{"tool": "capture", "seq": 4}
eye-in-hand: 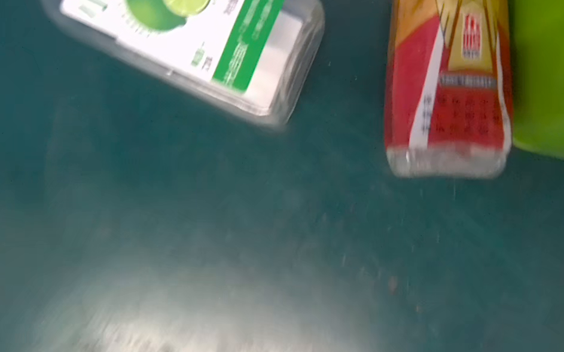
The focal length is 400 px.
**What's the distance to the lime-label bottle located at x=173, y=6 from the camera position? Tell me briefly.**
Estimated at 199 mm.

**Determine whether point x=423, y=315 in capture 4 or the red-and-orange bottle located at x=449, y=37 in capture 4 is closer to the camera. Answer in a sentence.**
Pretty sure it's the red-and-orange bottle located at x=449, y=37 in capture 4.

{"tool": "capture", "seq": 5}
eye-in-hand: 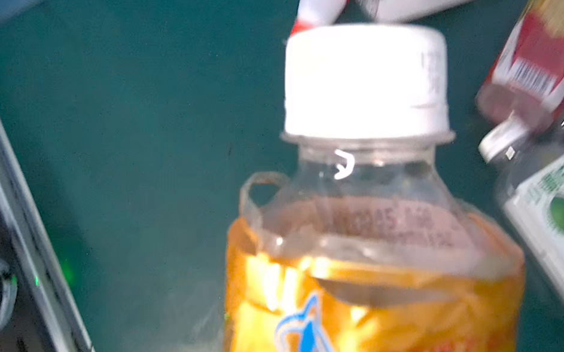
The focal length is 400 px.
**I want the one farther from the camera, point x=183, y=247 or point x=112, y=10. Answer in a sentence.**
Point x=112, y=10 is the more distant one.

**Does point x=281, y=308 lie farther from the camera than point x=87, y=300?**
No.

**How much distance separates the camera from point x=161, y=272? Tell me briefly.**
Roughly 388 mm from the viewpoint.

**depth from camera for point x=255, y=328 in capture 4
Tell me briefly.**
Looks like 240 mm.

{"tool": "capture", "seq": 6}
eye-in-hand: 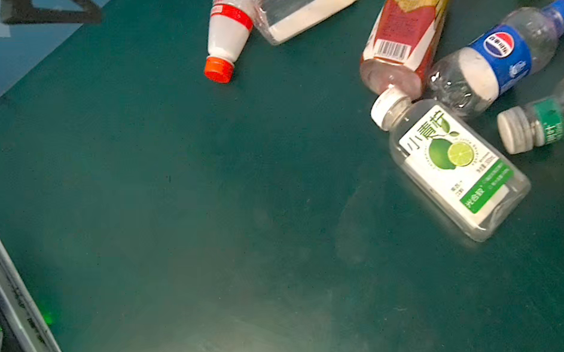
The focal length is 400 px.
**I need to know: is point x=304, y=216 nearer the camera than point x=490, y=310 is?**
No.

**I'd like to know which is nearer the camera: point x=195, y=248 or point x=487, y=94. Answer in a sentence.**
That's point x=487, y=94.

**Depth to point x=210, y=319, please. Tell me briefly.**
Around 412 mm.

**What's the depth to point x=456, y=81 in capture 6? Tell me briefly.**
Around 353 mm.

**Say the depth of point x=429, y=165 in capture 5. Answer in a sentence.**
It's 68 mm away.

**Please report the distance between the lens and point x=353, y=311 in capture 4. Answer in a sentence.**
Its depth is about 233 mm.

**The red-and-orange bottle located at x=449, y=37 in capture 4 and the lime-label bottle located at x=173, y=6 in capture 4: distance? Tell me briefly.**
Close to 129 mm.

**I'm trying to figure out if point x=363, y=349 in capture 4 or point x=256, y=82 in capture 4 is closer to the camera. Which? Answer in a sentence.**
I'd say point x=256, y=82 in capture 4.

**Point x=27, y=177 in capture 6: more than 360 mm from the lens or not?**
Yes.

